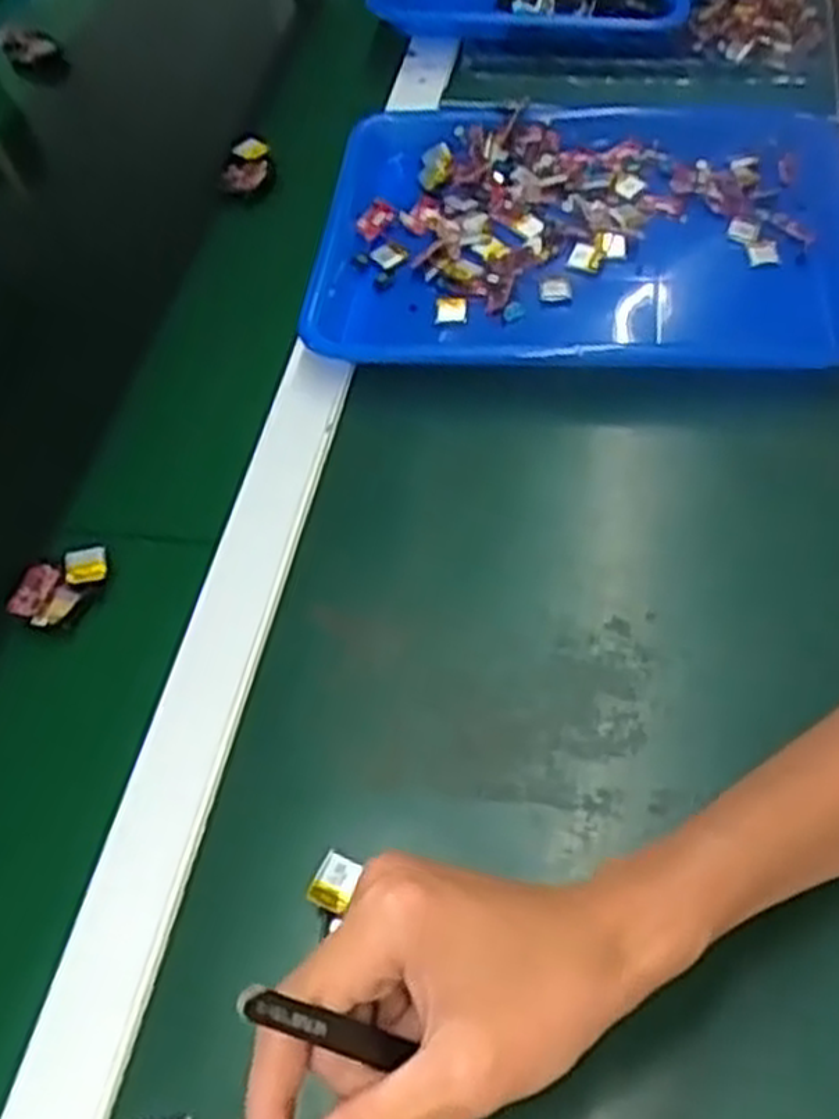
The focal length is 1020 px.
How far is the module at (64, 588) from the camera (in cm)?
52.9
